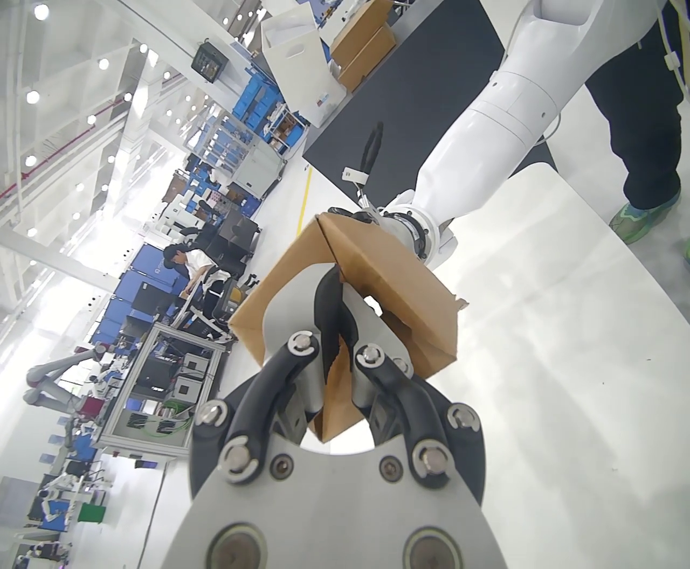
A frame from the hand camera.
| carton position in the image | (x=372, y=280) |
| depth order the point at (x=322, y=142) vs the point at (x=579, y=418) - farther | the point at (x=322, y=142) |
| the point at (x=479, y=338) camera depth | 42.3 cm |
